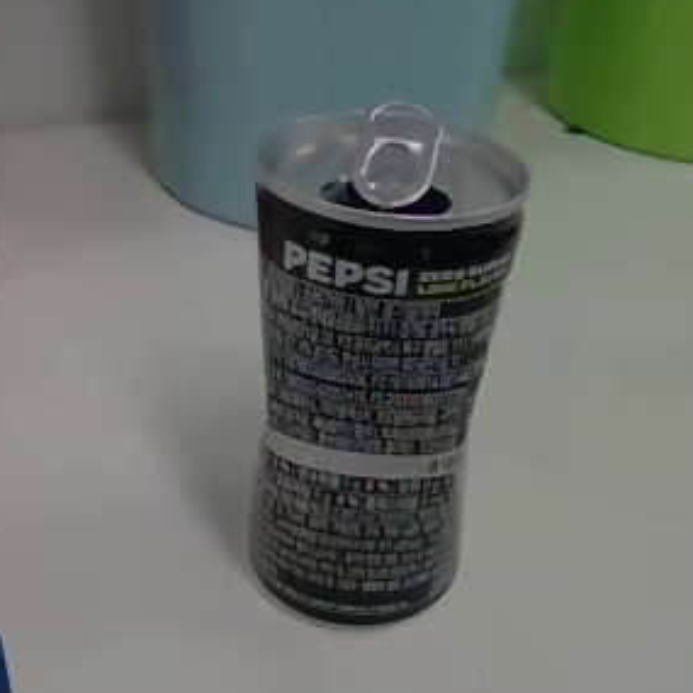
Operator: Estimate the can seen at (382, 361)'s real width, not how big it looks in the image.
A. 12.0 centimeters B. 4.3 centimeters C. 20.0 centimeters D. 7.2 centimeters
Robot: B.
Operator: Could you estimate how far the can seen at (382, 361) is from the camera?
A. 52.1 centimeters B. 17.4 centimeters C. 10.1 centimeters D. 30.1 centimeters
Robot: B.
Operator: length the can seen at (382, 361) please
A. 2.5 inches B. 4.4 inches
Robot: B.
